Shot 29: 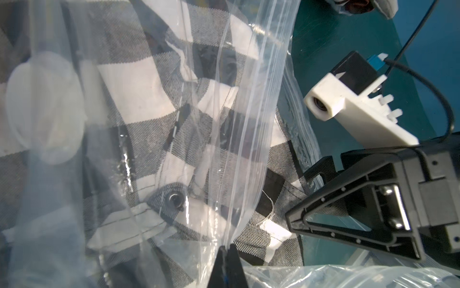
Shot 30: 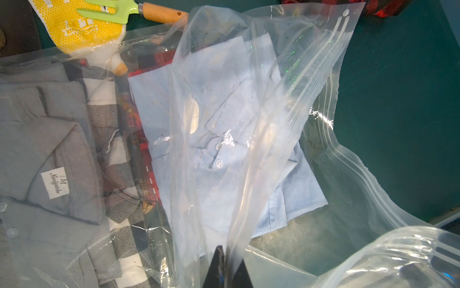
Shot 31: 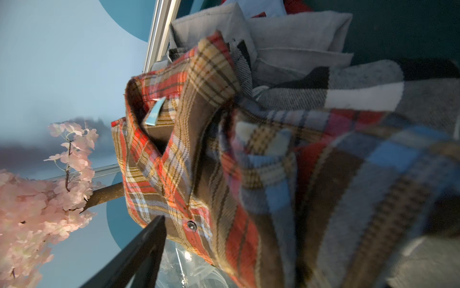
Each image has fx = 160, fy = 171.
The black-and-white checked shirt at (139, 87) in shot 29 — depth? 13.1 cm
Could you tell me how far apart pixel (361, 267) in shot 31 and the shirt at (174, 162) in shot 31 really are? 10.9 cm
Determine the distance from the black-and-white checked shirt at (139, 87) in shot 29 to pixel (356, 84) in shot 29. 18.7 cm
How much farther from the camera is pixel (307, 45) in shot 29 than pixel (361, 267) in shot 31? 20.6 cm
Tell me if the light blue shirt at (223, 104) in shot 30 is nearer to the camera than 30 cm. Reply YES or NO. YES
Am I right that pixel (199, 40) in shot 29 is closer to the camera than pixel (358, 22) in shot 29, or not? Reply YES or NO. YES
